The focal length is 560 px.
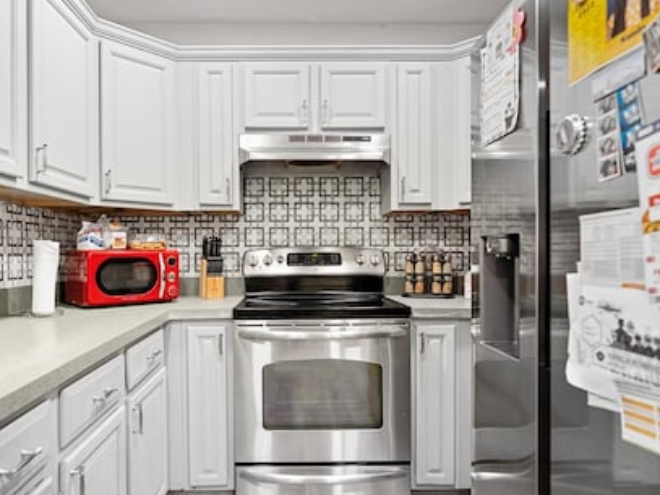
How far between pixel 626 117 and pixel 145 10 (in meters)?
2.80

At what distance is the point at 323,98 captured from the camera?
2.90m

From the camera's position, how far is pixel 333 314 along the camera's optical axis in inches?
97.8

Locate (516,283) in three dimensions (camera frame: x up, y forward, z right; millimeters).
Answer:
(-82, 1309, 419)

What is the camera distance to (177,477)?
8.11 ft

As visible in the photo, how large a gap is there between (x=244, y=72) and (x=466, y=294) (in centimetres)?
164

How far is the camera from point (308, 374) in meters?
2.50

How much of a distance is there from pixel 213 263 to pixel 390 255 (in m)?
1.00

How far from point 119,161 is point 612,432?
2.29 m

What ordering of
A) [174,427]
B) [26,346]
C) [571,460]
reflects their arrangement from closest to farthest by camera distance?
[571,460] < [26,346] < [174,427]

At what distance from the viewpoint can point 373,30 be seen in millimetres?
3316

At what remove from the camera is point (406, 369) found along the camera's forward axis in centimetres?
255

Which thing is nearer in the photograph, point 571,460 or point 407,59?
point 571,460

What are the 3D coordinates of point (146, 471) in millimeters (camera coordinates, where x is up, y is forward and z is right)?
(-848, 2062, -696)

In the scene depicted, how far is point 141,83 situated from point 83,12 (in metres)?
0.45

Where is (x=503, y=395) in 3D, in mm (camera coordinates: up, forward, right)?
(-350, 1357, 407)

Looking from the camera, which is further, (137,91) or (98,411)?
(137,91)

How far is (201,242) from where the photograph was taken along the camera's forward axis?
10.3 ft

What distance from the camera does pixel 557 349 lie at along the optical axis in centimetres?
112

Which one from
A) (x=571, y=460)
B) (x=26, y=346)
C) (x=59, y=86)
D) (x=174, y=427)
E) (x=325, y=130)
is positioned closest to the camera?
(x=571, y=460)

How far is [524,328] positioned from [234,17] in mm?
2580

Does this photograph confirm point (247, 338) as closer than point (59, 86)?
No

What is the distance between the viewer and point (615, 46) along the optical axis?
0.95 metres
